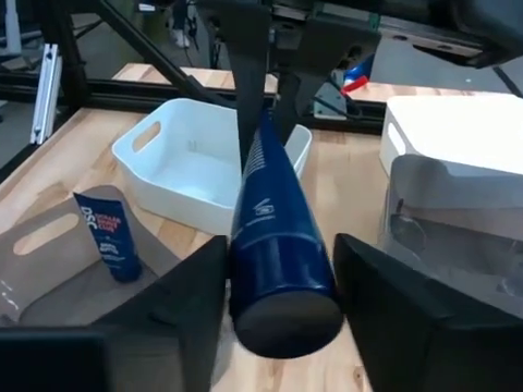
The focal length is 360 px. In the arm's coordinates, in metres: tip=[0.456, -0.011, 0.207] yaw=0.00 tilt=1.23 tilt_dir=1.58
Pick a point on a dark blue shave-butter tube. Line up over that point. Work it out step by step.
Dark blue shave-butter tube: pixel (101, 211)
Where the gripper would land: (288, 253)
Gap right in the image ≈ -0.140 m
Gap up in the image ≈ 0.142 m
Image right, in the arm's axes = (cos(yaw), sin(yaw)) = (cos(0.00), sin(0.00)) = (1.000, 0.000)
Image up, in the arm's axes = (-sin(yaw), cos(yaw)) = (0.000, 1.000)
Move = gap right × image right + gap up × image up = -0.140 × (1.000, 0.000) + 0.142 × (0.000, 1.000) = (-0.140, 0.142) m
Target = tip + move = (0.456, -0.011) + (-0.140, 0.142) = (0.316, 0.131) m
Distance to move = √((-0.140)² + 0.142²) = 0.199 m
Lined up before moving (within 0.02 m)? 0.199 ≥ 0.02, so no
